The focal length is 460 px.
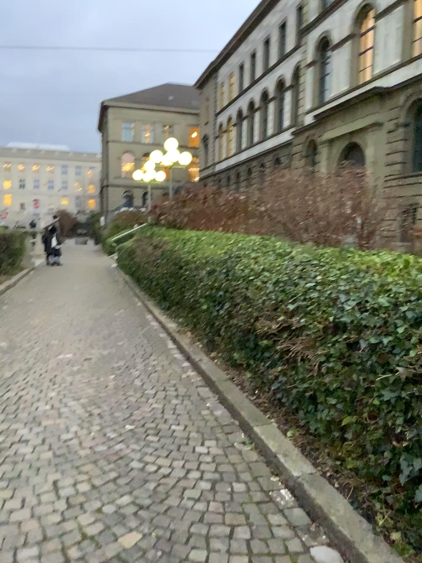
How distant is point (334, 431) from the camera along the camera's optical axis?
2.79 m

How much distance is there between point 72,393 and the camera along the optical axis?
4.06 metres

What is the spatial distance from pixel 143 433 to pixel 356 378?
1568mm

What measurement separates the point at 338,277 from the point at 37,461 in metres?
2.33

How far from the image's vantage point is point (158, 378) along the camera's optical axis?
4441 millimetres

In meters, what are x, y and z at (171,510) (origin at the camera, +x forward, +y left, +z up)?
(2.41, 0.20, -1.22)

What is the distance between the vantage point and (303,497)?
8.11 feet

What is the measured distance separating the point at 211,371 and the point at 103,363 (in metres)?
1.15

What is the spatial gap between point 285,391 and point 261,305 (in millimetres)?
980

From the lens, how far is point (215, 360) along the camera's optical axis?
4.77 meters

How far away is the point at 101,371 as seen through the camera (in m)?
4.59

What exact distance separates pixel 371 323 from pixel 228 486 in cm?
123

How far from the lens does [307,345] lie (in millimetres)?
3320

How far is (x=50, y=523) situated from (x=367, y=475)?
1.61 m

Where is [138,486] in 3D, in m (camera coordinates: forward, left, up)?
(2.63, 0.41, -1.19)

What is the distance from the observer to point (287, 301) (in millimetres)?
3662

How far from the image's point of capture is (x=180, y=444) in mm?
3152

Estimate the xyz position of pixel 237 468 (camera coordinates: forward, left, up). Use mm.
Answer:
(2834, -166, -1176)

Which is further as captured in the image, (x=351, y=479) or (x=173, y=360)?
(x=173, y=360)
